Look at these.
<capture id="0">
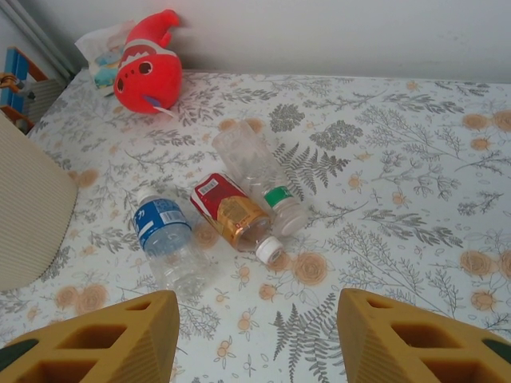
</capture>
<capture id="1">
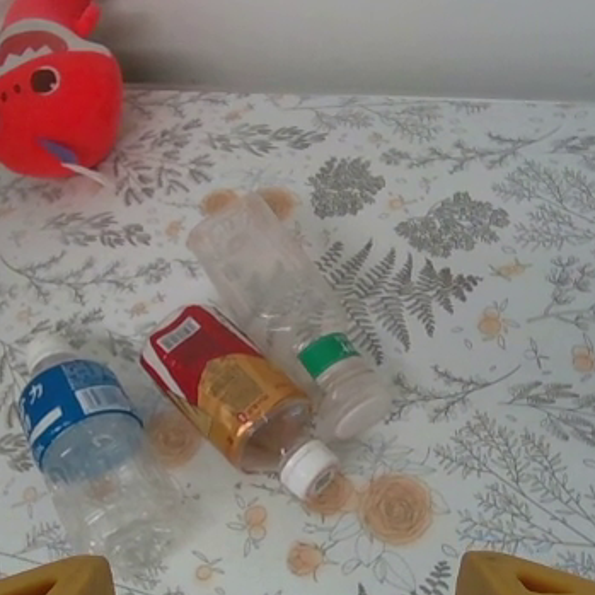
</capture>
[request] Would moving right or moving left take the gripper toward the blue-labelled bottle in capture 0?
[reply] Left.
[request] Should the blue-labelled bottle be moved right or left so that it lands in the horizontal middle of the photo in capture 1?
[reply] Right.
